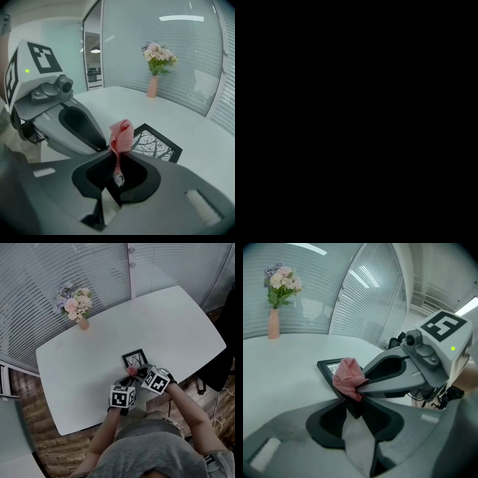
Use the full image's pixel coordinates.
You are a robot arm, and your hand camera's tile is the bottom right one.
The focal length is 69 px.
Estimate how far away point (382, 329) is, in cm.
117.5
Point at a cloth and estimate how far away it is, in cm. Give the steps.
Position in the image: (348, 377)
Edge pixels: (336, 369), (362, 383)
Span in pixels = √((362 − 336)² + (383 − 369)²) = 30 px
Real span ≈ 5.1 cm
Depth = focal length × real span ÷ span in pixels = 69 × 5.1 ÷ 30 = 11.7 cm
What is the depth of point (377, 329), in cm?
104.8
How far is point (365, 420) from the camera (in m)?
0.068
